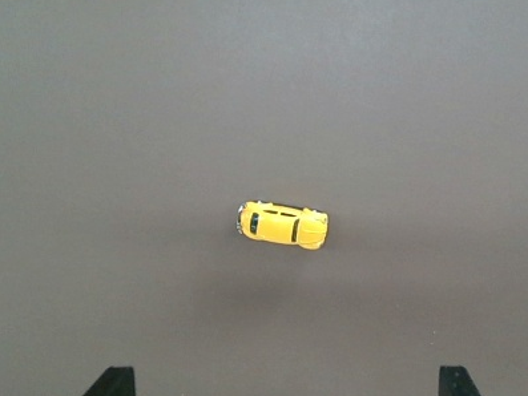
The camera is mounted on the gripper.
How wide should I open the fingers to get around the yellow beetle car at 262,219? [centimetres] 4.7 cm.
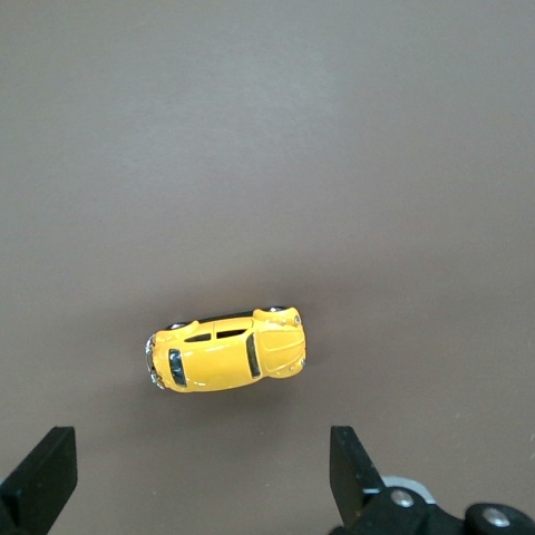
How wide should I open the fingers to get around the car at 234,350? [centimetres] 4.8 cm.
